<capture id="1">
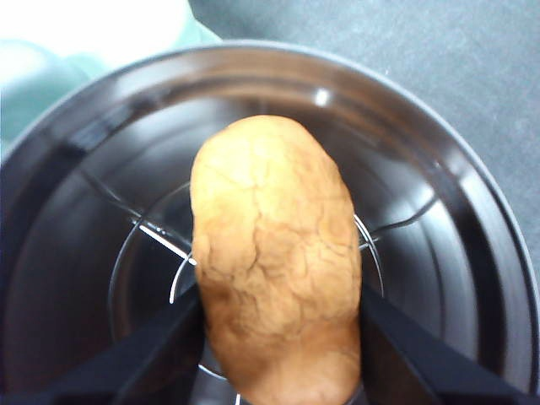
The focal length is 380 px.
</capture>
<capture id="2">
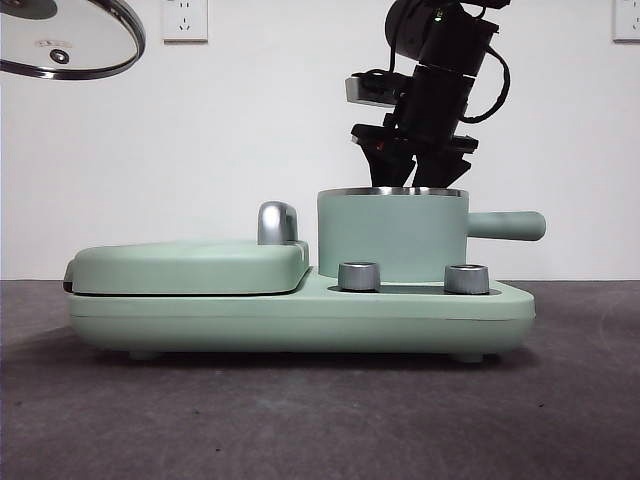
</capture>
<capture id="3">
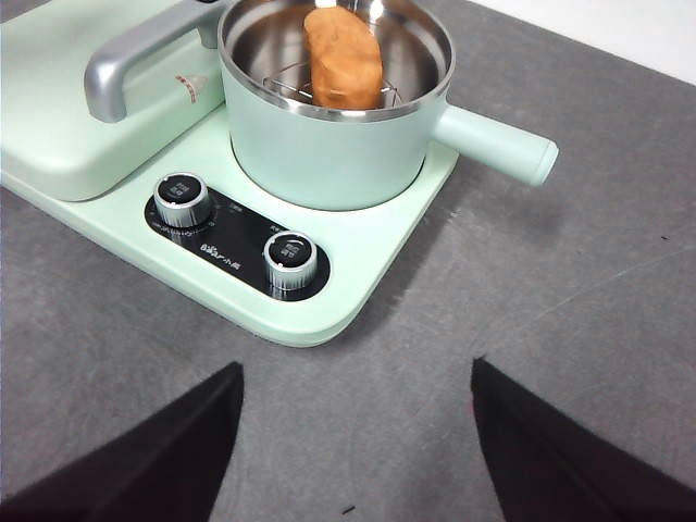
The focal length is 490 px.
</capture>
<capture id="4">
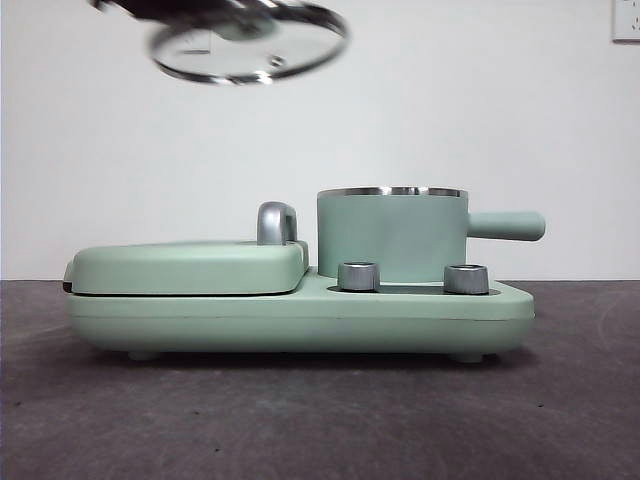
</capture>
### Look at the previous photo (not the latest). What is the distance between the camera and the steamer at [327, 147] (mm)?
~300 mm.

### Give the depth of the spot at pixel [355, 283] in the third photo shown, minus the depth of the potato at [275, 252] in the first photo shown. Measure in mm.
218 mm.

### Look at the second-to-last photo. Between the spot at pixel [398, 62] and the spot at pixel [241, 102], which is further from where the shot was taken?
The spot at pixel [398, 62].

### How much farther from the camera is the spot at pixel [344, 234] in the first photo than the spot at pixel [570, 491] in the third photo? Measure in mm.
29 mm.

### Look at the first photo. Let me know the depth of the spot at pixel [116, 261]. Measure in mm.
~172 mm.

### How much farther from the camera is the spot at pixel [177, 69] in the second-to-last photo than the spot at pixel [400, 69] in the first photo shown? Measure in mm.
101 mm.

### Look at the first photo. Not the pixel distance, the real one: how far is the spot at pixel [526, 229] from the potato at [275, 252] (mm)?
~219 mm.

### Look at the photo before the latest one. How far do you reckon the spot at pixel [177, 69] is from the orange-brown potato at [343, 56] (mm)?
~125 mm.

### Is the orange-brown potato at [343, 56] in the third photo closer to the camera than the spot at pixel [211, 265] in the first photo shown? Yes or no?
No.

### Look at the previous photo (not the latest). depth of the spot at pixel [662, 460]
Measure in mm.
~327 mm.

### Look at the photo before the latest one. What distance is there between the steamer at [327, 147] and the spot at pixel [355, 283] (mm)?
~87 mm.

